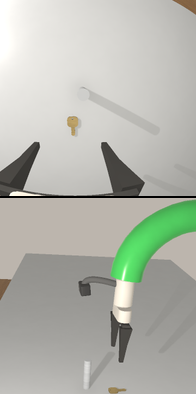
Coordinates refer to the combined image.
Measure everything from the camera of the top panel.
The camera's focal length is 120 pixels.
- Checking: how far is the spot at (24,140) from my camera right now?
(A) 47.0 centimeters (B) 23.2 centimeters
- (B)
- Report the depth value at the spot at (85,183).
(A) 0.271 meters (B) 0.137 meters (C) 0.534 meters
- (A)
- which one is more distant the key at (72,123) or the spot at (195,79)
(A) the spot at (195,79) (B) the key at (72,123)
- (A)
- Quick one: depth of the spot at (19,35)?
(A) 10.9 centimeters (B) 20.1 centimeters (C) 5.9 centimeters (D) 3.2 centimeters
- (B)
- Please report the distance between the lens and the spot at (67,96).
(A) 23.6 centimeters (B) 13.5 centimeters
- (A)
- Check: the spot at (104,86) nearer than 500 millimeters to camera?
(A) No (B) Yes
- (B)
